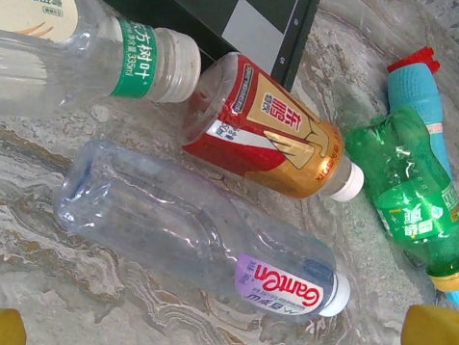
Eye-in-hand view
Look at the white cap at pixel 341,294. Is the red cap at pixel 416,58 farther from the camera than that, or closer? farther
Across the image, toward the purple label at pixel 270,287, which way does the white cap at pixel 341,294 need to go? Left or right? left
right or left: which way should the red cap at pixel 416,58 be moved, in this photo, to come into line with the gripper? left
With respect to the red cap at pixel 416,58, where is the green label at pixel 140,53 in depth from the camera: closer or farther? closer
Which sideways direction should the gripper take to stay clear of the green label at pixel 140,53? right
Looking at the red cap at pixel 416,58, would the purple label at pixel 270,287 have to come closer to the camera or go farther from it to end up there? farther
